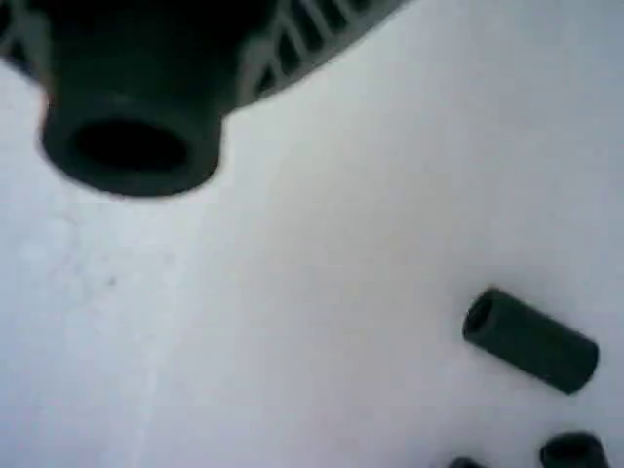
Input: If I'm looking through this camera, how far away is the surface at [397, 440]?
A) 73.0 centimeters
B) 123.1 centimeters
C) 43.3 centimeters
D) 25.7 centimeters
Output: D
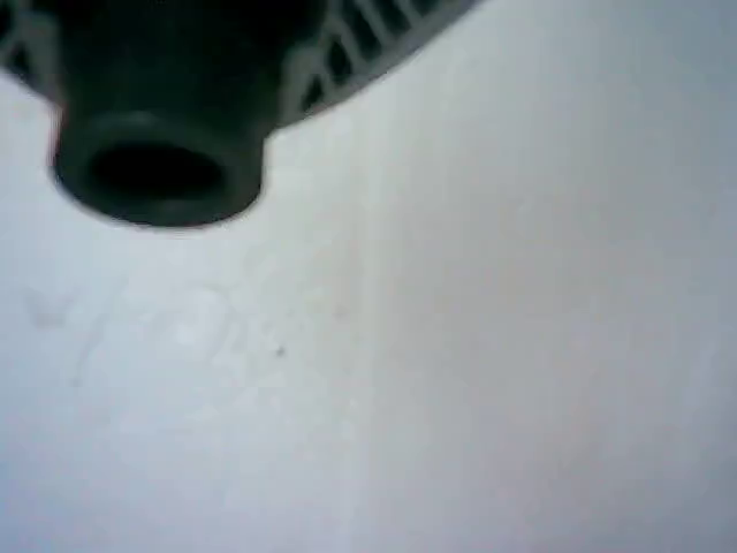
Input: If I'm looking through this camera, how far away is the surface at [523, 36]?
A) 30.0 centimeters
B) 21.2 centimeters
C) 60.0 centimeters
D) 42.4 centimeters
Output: A
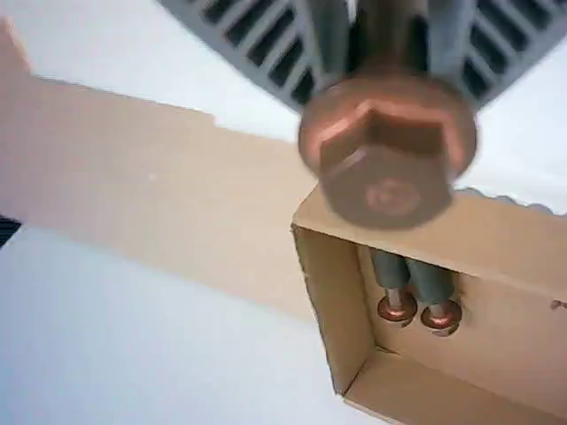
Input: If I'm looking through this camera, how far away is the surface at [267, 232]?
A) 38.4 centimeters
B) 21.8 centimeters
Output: A
